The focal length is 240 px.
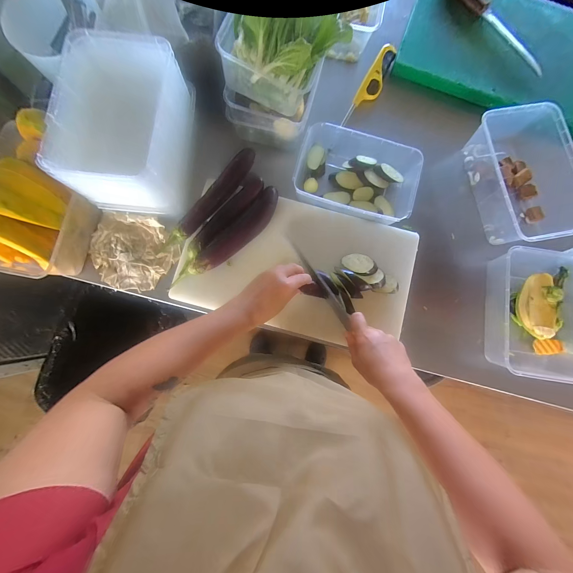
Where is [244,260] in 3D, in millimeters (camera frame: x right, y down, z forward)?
(-81, -51, 471)

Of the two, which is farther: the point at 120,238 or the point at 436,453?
the point at 120,238

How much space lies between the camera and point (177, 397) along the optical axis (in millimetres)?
226

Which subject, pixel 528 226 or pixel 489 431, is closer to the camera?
pixel 528 226

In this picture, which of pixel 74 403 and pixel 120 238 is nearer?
pixel 74 403

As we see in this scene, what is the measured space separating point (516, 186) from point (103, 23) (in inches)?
33.15

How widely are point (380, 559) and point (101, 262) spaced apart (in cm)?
55.6

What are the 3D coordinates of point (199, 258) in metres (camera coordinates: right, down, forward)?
(-0.158, -0.052, 0.441)

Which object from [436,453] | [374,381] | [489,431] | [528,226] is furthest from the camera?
[489,431]

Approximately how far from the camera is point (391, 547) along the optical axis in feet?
0.470

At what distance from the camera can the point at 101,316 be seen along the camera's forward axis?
2.610 feet

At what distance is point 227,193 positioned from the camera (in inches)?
17.91

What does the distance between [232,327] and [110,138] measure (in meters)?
0.390

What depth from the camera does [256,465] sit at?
176mm

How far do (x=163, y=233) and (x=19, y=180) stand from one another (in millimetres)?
198

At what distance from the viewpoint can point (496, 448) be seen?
138.8cm

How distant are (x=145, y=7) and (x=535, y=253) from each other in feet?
2.794

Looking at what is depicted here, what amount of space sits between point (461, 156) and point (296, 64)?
40.5cm

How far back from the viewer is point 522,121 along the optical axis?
0.505m

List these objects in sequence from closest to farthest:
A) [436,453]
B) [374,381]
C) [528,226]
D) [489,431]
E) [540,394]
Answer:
[436,453] < [374,381] < [528,226] < [540,394] < [489,431]

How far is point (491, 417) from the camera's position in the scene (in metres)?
1.385

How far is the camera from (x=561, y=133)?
1.526 feet

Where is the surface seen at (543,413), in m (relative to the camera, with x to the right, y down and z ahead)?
(1.446, 0.717, 1.366)
